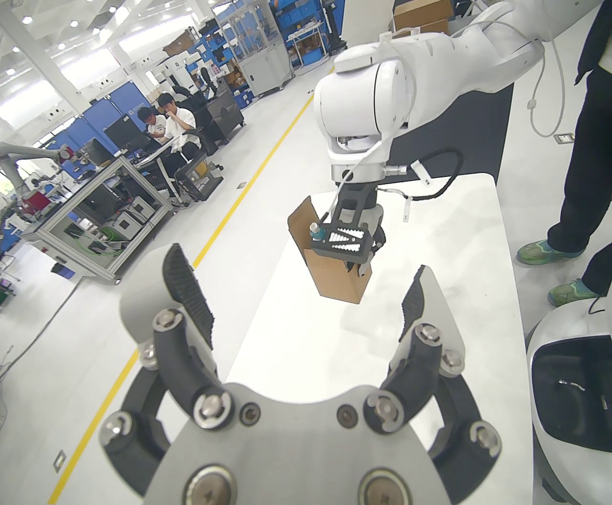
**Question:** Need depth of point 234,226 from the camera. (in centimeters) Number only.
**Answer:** 233.0

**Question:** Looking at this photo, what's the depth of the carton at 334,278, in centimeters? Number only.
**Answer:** 38.5

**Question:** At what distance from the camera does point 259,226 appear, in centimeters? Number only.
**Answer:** 215.2

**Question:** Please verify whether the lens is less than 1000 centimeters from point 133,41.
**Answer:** yep

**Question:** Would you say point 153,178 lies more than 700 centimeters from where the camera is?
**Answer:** nope

